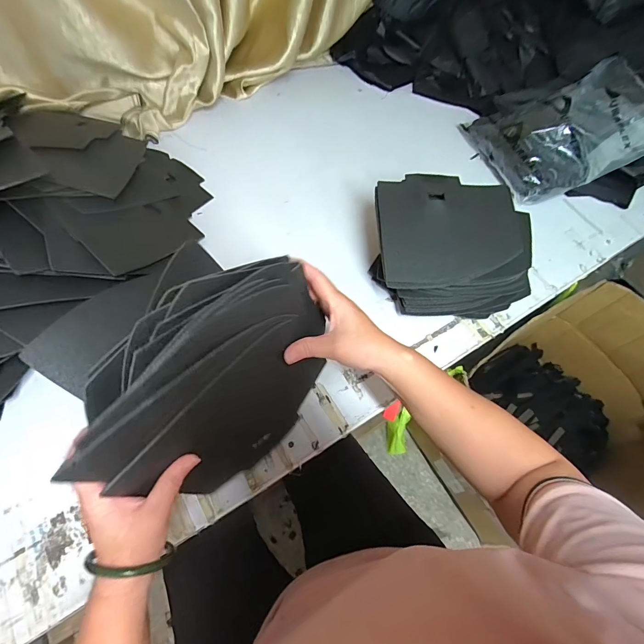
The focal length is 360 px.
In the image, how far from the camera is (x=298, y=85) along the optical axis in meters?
0.878

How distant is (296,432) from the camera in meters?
0.511

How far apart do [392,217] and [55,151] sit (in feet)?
1.718

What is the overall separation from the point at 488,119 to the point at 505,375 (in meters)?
0.844

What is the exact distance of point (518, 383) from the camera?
1238 millimetres

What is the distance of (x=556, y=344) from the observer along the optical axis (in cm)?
122.4

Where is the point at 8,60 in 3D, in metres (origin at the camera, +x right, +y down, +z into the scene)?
(-0.566, -0.472, 0.649)

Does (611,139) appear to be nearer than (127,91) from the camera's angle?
Yes

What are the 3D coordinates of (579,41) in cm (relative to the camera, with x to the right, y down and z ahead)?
(56.2, -61.5, 78.5)

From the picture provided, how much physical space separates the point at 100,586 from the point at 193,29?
873mm

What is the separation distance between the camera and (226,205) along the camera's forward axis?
0.690 metres

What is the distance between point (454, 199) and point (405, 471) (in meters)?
0.887

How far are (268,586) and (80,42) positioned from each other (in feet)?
3.064

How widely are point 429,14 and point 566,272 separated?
2.677ft

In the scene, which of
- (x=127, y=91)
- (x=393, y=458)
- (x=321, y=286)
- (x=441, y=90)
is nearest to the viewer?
(x=321, y=286)

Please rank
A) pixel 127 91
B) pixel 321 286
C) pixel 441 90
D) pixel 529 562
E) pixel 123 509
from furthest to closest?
pixel 441 90
pixel 127 91
pixel 321 286
pixel 123 509
pixel 529 562

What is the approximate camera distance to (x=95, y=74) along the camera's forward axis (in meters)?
0.690

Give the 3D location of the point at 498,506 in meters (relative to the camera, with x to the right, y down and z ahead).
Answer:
(0.190, 0.199, 0.387)

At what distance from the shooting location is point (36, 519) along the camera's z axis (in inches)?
17.50

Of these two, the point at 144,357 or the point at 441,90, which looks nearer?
the point at 144,357

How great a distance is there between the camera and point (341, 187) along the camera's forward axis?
0.711 metres

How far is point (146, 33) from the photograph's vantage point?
689mm

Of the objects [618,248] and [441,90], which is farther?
[441,90]
